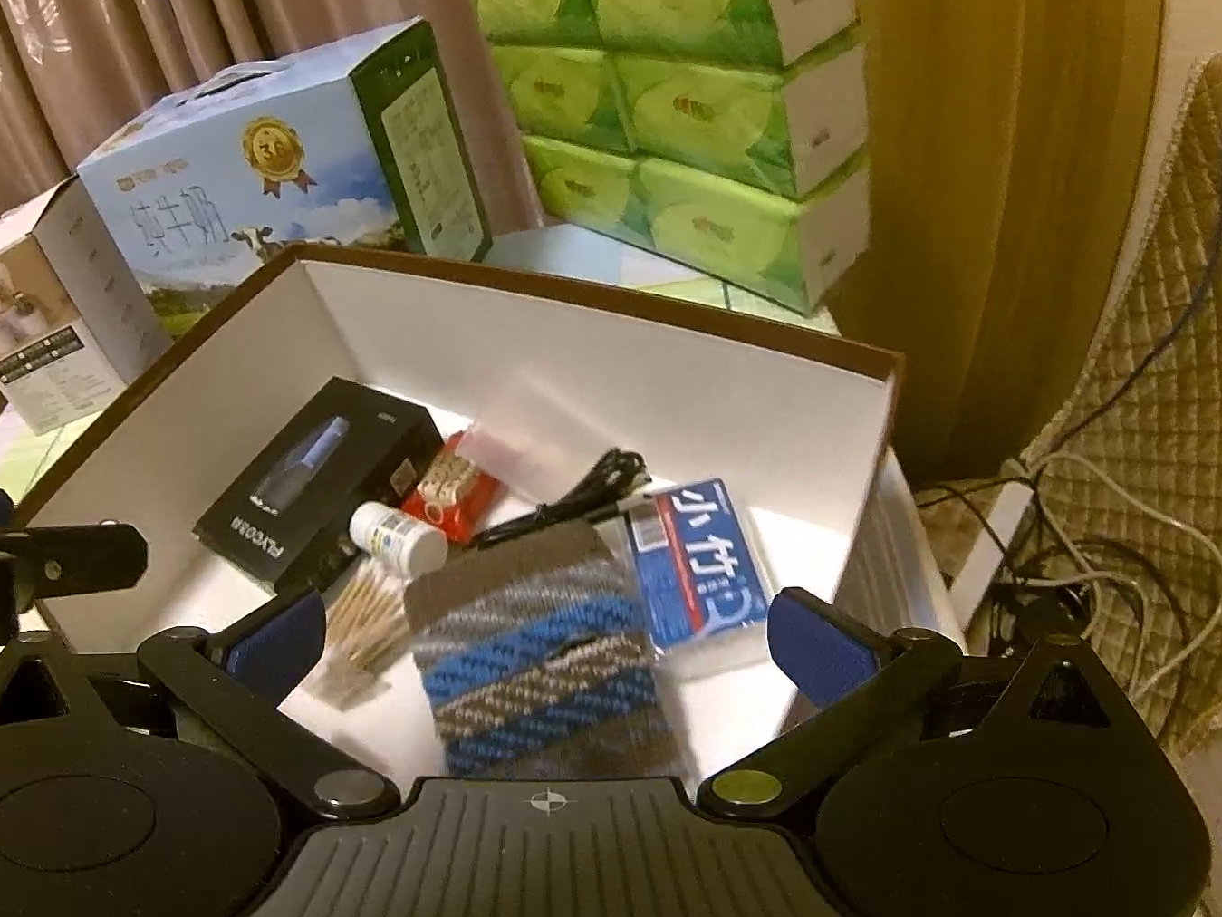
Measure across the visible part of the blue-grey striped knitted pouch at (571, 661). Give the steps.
True span ~ 8.7 cm
Edge pixels: (429, 697), (649, 642)
Span in pixels = sqrt((649 - 429)**2 + (697 - 642)**2) = 227 px
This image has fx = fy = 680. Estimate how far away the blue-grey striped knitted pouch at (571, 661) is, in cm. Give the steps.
Distance from the camera = focal length * true span / span in pixels = 680 * 8.7 / 227 = 26.1 cm
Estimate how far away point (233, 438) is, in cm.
37.5
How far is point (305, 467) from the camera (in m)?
0.344
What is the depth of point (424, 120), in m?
0.415
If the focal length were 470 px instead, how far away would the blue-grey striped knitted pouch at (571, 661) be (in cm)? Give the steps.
Distance from the camera = focal length * true span / span in pixels = 470 * 8.7 / 227 = 18.0 cm
